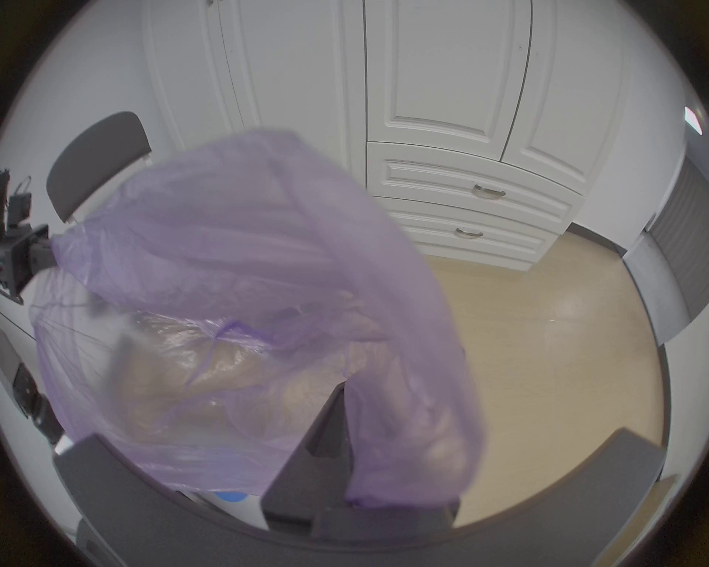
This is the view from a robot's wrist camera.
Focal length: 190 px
Between the spot at pixel x=391, y=180 and the spot at pixel x=448, y=292, the greater distance from the camera belongs to the spot at pixel x=448, y=292.
In camera coordinates, the spot at pixel x=501, y=416 has a depth of 0.424 m.
The spot at pixel x=497, y=131 sits 0.354 m from the camera.
The estimated distance from the spot at pixel x=439, y=204 to the spot at pixel x=358, y=119 is 0.371 m.
